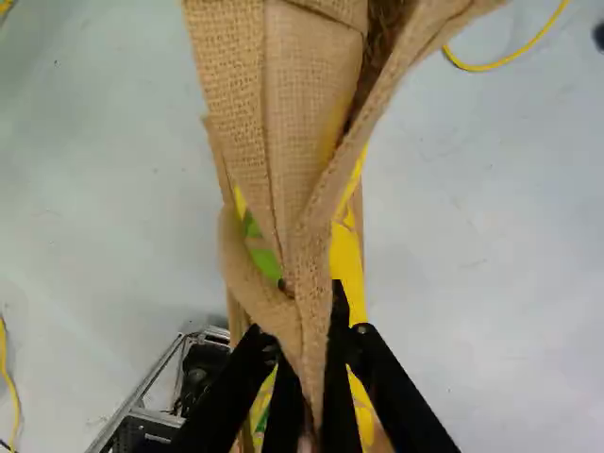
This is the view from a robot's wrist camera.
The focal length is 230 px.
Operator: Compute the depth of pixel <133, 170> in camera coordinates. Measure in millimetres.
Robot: Around 582 mm
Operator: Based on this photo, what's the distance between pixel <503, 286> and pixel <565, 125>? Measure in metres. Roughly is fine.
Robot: Around 0.46 m
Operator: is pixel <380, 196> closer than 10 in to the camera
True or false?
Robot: False
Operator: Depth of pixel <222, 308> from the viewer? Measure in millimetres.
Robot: Around 691 mm
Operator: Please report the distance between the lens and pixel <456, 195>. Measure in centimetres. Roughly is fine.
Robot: Around 61 cm
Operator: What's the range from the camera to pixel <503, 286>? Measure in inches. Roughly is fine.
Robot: Around 27 in
